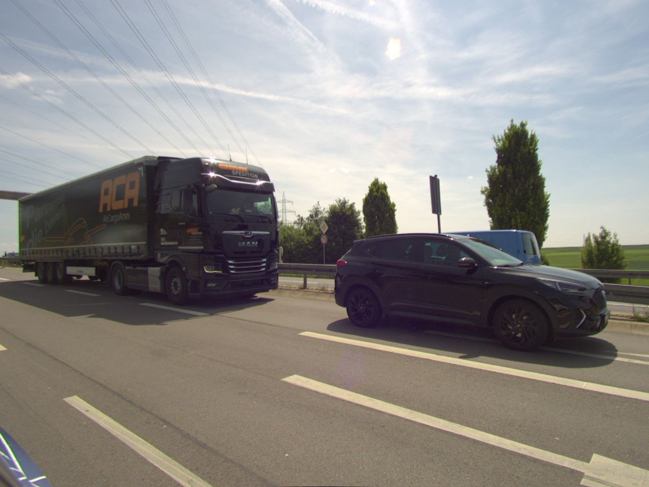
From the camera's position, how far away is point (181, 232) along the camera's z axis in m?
10.1

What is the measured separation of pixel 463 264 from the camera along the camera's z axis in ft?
19.8

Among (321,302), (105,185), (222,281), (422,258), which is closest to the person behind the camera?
(422,258)

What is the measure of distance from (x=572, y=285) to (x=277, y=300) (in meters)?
7.50

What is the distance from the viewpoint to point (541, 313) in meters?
5.38

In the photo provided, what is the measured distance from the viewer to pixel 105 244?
13.1 meters

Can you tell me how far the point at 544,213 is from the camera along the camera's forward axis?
920 inches

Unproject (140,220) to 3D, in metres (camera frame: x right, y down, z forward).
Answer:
(-5.28, -0.64, 11.61)

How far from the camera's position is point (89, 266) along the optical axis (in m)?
15.6

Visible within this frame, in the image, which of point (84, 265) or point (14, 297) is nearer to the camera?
point (14, 297)

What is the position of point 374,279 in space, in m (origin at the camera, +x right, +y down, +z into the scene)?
(0.88, 0.62, 7.18)

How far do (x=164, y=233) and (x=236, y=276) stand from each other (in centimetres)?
237

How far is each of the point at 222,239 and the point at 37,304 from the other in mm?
6066

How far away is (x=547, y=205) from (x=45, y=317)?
24.1 meters

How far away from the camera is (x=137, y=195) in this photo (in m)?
11.7

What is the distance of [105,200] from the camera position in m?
13.1

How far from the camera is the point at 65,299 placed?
12.5m

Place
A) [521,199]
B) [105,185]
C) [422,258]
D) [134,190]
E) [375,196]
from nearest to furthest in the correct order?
[422,258] < [134,190] < [105,185] < [521,199] < [375,196]

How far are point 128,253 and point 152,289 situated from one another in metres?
1.58

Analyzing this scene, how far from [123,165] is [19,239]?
12059 mm

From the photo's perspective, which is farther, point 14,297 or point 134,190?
point 14,297

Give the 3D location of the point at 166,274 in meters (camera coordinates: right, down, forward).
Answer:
(-4.25, 0.83, 10.92)

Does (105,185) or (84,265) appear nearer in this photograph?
(105,185)
